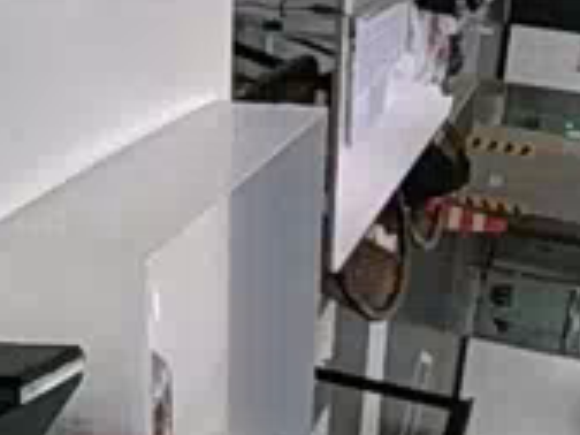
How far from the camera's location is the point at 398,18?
1505 mm

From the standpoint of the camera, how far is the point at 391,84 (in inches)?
62.41

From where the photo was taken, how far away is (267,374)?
696 millimetres

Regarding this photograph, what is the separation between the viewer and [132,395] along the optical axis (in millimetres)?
384

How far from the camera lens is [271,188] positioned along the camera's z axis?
620 mm

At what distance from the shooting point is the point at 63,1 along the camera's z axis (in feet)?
1.359

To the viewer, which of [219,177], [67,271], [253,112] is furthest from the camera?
[253,112]

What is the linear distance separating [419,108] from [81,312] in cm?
164.4

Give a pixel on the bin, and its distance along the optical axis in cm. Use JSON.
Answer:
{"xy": [77, 274], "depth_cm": 37.4}

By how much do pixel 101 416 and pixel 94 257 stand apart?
8.7 cm

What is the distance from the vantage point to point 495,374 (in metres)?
11.488

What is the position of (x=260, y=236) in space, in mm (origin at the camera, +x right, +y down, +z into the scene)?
(-22, 15, 644)

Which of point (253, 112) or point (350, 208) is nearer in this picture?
point (253, 112)

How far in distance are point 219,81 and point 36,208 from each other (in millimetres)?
227

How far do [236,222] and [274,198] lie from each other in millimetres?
45

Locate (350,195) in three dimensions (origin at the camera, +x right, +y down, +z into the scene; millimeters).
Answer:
(121, -45, 1457)

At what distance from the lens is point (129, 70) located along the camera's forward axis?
1.589 feet
